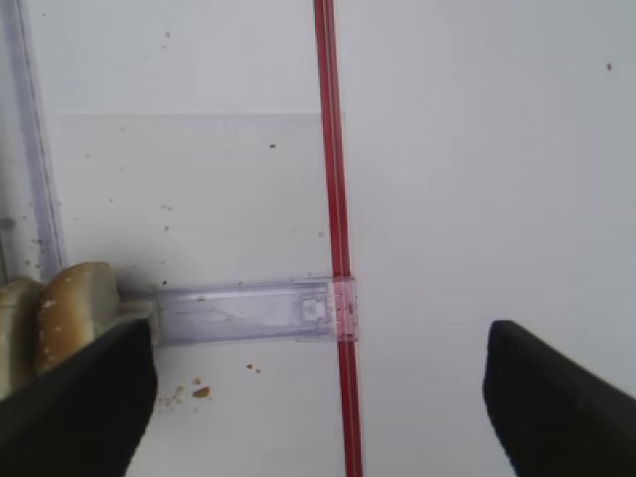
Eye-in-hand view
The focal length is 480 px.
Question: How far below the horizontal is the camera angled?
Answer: 79 degrees.

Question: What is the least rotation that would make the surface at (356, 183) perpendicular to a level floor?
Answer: 90 degrees.

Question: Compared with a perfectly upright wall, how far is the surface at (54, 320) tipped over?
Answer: 58 degrees.

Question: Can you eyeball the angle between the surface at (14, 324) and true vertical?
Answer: 0 degrees.

